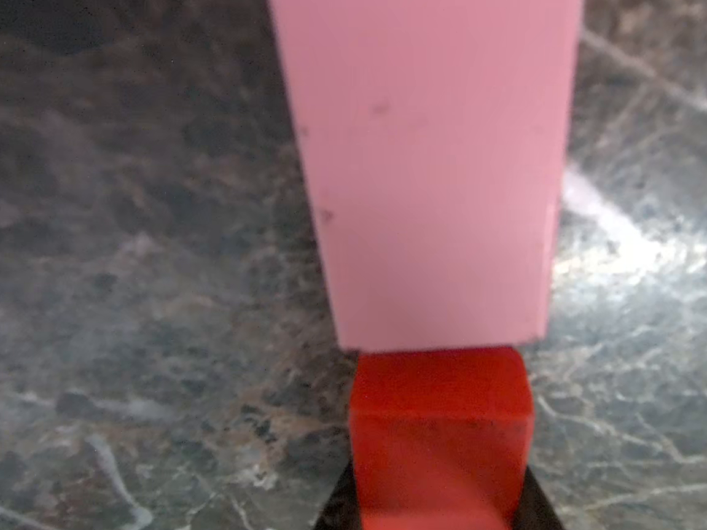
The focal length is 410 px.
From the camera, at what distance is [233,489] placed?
107 mm

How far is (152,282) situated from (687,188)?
88 millimetres

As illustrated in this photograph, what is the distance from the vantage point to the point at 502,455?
0.065m

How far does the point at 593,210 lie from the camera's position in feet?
0.192

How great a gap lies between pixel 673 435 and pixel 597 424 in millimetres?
18

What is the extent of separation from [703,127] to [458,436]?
5.7cm

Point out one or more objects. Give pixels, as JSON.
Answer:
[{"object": "red block", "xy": [440, 400]}, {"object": "pale pink block", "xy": [432, 113]}]

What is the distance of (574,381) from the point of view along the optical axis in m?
0.077

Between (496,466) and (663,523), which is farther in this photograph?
(663,523)

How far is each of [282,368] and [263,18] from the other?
0.056 m

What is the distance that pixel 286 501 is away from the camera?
0.351 ft

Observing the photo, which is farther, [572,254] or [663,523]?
[663,523]

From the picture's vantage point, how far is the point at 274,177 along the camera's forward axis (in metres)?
0.064

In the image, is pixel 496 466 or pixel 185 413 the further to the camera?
pixel 185 413

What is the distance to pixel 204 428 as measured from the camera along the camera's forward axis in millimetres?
96

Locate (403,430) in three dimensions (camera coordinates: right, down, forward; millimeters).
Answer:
(8, 24, 65)

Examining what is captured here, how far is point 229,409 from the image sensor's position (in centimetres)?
9.2

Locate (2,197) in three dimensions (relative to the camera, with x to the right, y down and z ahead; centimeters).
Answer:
(-5.1, -1.0, 7.3)
